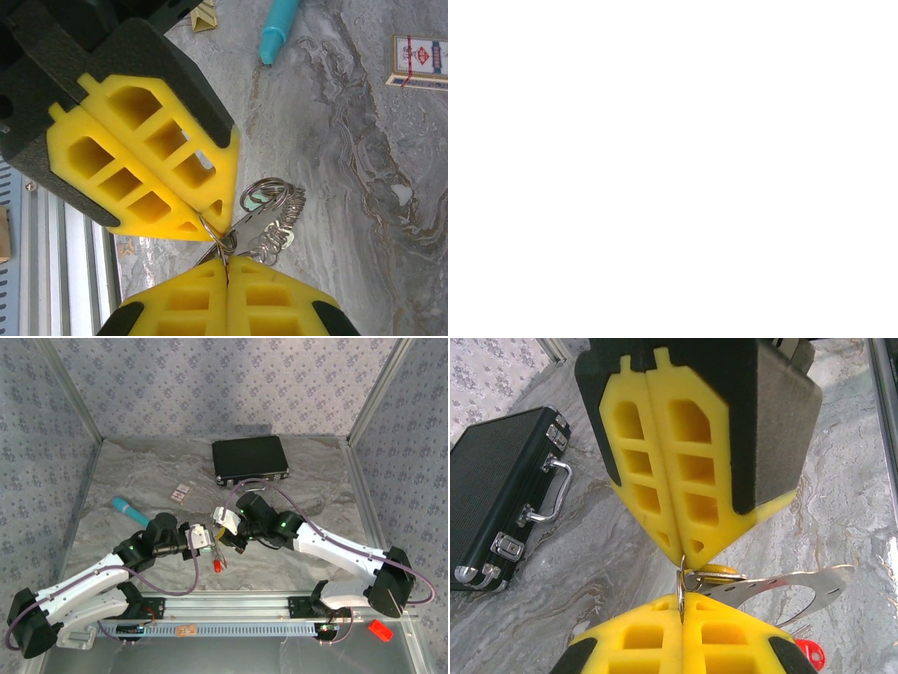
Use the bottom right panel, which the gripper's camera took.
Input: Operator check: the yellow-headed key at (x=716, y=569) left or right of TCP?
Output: Right.
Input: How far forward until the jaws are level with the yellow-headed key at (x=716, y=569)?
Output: 2.0 cm.
